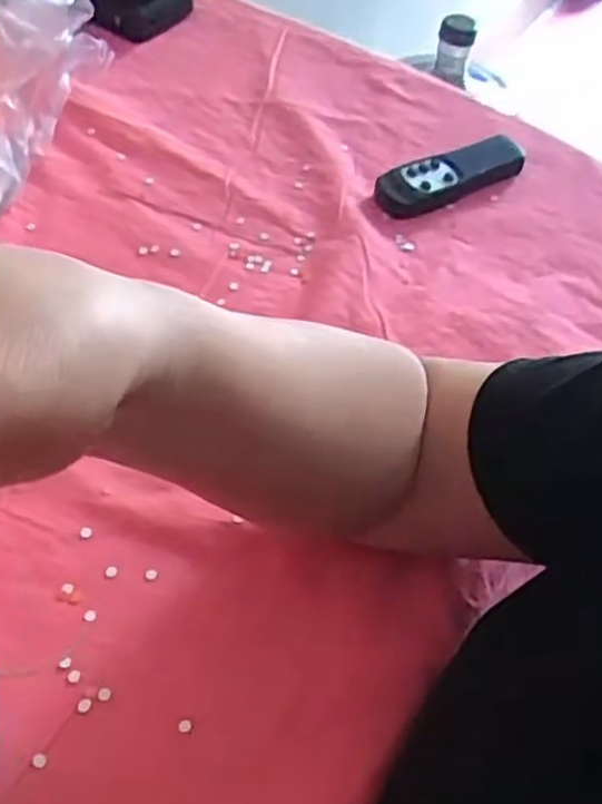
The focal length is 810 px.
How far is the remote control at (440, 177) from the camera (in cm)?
56.0
